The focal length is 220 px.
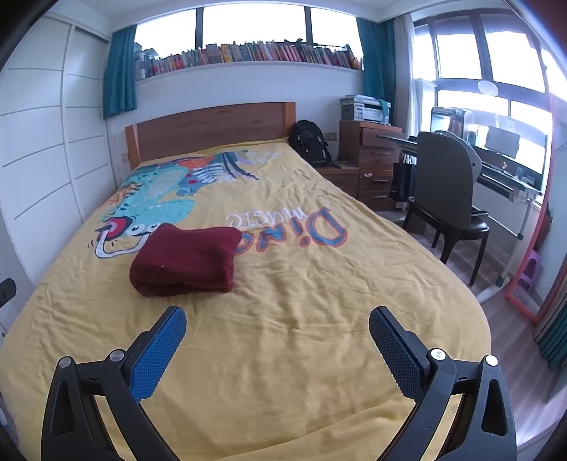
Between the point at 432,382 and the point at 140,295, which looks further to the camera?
the point at 140,295

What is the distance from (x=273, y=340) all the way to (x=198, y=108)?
6.424 ft

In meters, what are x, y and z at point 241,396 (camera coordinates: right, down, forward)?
(-0.060, 0.239, 0.247)

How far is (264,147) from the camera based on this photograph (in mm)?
1682

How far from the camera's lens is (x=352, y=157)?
186.6cm

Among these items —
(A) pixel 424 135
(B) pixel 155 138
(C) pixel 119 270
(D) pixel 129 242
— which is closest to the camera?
(C) pixel 119 270

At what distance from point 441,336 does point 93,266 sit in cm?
92.9

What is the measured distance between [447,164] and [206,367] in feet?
3.92

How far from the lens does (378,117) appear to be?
1733 millimetres

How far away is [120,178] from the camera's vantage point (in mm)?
1721

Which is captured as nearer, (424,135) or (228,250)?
(228,250)

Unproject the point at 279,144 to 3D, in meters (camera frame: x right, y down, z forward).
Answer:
(-0.030, -0.704, 1.714)

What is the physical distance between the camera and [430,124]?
1.61 m

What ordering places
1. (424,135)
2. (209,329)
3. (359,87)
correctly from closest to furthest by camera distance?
(209,329)
(424,135)
(359,87)

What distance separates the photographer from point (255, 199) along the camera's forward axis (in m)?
0.91

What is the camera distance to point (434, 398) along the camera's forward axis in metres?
0.04

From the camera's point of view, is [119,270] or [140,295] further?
[119,270]

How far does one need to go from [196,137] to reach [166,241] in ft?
5.15

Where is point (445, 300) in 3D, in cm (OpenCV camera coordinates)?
(36.4, 14.9, 37.5)

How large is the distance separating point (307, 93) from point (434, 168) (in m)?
1.40

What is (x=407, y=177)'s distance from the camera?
162.8 cm

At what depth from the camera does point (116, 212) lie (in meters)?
0.83

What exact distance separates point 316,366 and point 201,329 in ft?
0.70
